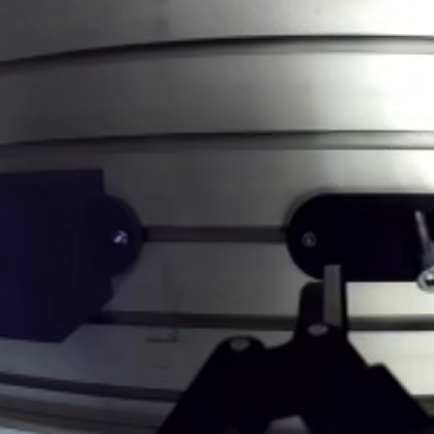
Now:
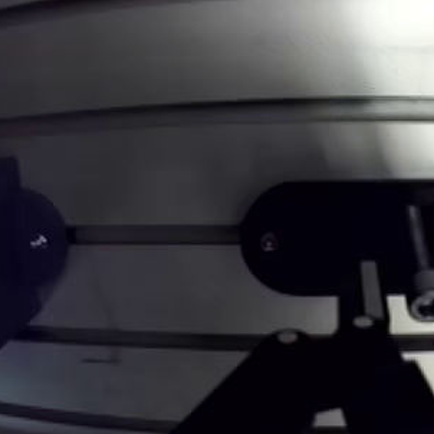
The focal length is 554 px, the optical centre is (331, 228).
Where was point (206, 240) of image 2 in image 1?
[257, 240]
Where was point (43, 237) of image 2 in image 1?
[125, 234]
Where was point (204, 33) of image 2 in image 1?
[262, 79]
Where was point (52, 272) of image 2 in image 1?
[128, 263]
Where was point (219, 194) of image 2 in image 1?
[270, 203]
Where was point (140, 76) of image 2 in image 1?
[210, 110]
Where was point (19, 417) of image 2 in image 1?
[80, 394]
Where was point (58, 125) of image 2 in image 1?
[138, 145]
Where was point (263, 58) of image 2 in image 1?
[307, 99]
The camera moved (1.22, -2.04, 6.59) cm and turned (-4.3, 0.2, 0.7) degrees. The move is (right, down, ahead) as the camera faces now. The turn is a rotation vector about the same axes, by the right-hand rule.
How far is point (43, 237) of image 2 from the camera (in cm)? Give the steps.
Same point in image 1: (125, 234)
Lens distortion: too large to triangulate
Depth ≈ 21.7 cm
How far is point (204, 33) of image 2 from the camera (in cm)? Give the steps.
Same point in image 1: (262, 79)
Lens distortion: too large to triangulate
Depth ≈ 20.1 cm
